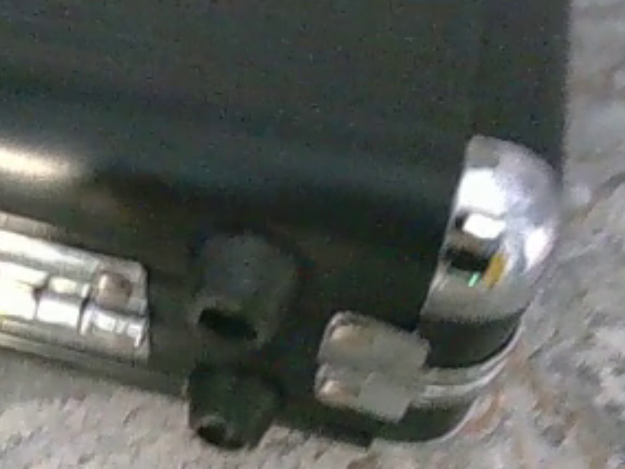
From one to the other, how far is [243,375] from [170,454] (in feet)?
0.10

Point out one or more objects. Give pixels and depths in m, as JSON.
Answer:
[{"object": "black case", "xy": [58, 7], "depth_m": 0.112}]

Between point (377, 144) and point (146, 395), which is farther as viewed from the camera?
point (146, 395)

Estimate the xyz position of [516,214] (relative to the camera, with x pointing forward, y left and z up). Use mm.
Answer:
(104, -23, 2)

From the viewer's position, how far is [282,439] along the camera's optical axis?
0.493ft

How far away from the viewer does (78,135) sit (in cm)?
10.1

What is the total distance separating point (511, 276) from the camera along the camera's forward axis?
0.11 meters

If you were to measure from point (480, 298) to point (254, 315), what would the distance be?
0.091 ft

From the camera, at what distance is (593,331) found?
0.566ft

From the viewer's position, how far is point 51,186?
10.5 cm

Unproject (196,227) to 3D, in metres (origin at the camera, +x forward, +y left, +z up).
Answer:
(0.103, 0.014, 0.001)

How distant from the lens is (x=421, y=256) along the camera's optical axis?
0.339 ft

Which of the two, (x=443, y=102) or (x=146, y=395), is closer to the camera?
(x=443, y=102)

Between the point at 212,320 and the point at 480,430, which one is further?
the point at 480,430

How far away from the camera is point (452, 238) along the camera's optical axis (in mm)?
103

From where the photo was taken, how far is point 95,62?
10.5cm

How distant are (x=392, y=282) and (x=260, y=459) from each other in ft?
0.18

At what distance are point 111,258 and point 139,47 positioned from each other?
0.03 metres
